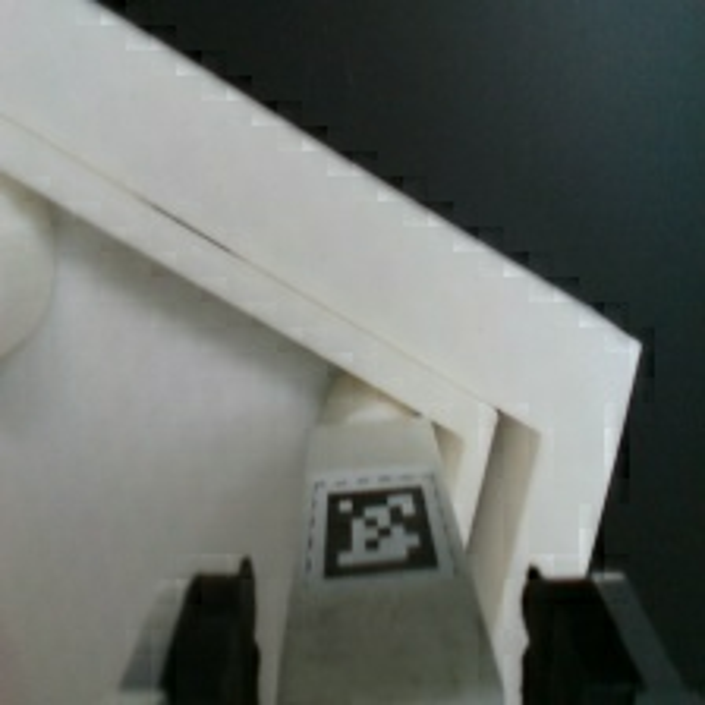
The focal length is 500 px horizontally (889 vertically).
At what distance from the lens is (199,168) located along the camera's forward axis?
11.5 centimetres

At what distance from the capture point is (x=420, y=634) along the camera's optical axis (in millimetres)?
69

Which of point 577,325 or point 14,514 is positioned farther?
point 14,514

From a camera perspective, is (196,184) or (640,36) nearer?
(196,184)

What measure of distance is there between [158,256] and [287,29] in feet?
0.169

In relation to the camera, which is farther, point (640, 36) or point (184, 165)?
point (640, 36)

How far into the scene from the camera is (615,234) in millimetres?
148

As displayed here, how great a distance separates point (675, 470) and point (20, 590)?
20.7 centimetres

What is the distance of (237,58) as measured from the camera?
0.140m

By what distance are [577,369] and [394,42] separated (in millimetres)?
70

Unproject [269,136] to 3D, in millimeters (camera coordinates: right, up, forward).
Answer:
(-20, 27, 114)

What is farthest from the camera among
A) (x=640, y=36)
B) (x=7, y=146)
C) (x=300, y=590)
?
(x=640, y=36)

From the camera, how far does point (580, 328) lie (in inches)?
4.85

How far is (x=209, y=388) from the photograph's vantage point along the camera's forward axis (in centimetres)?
14.8

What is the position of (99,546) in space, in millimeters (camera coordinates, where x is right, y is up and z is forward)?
(-80, -35, 154)

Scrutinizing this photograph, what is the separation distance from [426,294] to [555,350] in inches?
1.31

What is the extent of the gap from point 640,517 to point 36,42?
18.3cm

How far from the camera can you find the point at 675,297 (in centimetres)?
15.1

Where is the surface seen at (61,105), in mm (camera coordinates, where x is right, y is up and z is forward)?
(-67, 31, 113)

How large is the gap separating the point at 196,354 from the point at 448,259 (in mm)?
75

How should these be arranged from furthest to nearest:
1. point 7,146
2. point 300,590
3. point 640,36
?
point 640,36, point 7,146, point 300,590

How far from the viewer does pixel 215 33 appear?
0.456 ft

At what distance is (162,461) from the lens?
15.1cm
